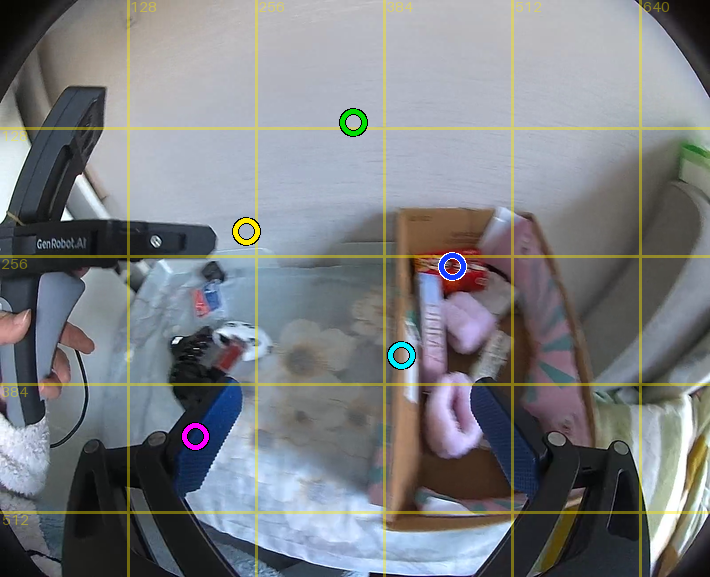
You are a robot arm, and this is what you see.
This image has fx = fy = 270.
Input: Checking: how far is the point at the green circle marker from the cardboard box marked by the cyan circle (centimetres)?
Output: Close to 23.0 centimetres.
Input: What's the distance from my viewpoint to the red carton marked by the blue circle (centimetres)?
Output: The camera is 32.3 centimetres from the red carton marked by the blue circle.
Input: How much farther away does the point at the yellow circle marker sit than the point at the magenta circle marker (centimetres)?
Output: Roughly 31.7 centimetres farther from the camera.
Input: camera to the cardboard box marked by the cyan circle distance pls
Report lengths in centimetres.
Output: The camera is 20.8 centimetres from the cardboard box marked by the cyan circle.
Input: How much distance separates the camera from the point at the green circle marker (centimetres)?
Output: About 23.9 centimetres.
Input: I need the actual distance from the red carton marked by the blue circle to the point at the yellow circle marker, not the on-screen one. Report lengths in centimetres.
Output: Around 29.7 centimetres, point to point.
